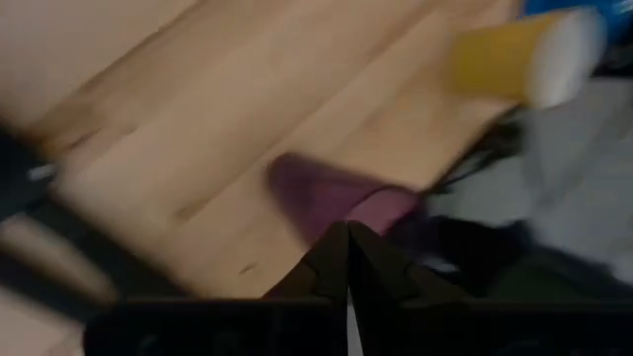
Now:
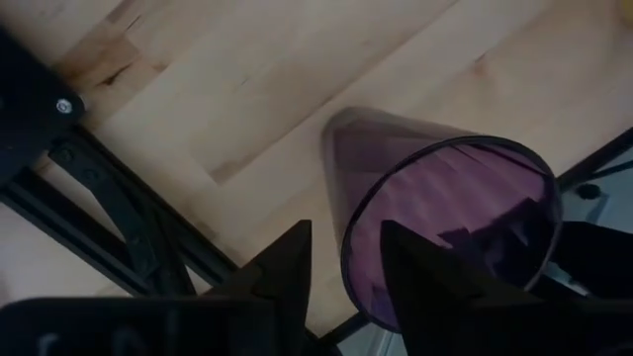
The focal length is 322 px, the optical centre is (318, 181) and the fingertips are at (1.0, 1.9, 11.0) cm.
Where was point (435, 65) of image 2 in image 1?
[342, 122]
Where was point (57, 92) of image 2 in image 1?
[28, 162]
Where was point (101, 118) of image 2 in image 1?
[68, 176]
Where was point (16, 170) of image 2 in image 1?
out of view
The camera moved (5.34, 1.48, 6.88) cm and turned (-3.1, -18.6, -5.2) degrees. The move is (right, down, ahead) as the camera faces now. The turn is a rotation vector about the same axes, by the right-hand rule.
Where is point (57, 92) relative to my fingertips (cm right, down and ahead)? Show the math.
Match in image 1: (28, 162)
Lens distortion: small
Without the rotation = (28, 162) rotated by (3.1, 18.6, 5.2) degrees = (180, 132)
Disparity in x = 180 - 57 = 123 px
Pixels from centre = 180 - 318 = -138 px
Depth = (focal length * move right - pixels from centre * move ahead) / disparity = (322 * 5.34 - (-138) * 6.88) / 123 = (1719.48 - (-949.44)) / 123 = 2668.92 / 123 = 21.7 cm
Right of the camera ~ -17.9 cm
Down from the camera ~ -6.1 cm
Offset = (right, down, depth) - fingertips = (-17.9, -6.1, 21.7) - (1.0, 1.9, 11.0) = (-18.9, -8.0, 10.7) cm
Is that point where the fingertips would close? no
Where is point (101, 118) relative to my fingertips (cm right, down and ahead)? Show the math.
Match in image 1: (68, 176)
Lens distortion: small
Without the rotation = (68, 176) rotated by (3.1, 18.6, 5.2) degrees = (207, 146)
Disparity in x = 207 - 101 = 106 px
Pixels from centre = 207 - 318 = -111 px
Depth = (focal length * move right - pixels from centre * move ahead) / disparity = (322 * 5.34 - (-111) * 6.88) / 106 = (1719.48 - (-763.68)) / 106 = 2483.16 / 106 = 23.4 cm
Right of the camera ~ -16.0 cm
Down from the camera ~ -4.6 cm
Offset = (right, down, depth) - fingertips = (-16.0, -4.6, 23.4) - (1.0, 1.9, 11.0) = (-17.0, -6.5, 12.4) cm
Is that point where the fingertips would close? no
